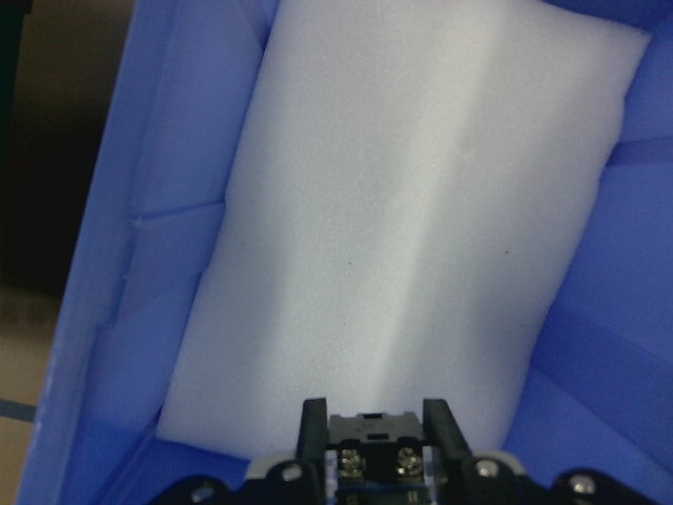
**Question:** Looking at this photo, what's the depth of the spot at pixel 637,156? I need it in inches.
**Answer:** 8.6 in.

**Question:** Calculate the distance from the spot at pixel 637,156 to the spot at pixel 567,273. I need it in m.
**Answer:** 0.063 m.

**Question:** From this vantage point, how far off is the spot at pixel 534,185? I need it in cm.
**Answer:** 23.9 cm.

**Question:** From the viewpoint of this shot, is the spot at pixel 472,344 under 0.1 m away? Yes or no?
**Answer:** No.

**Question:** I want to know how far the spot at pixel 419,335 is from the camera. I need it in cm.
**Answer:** 24.7 cm.

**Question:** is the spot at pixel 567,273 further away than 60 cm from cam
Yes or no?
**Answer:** No.

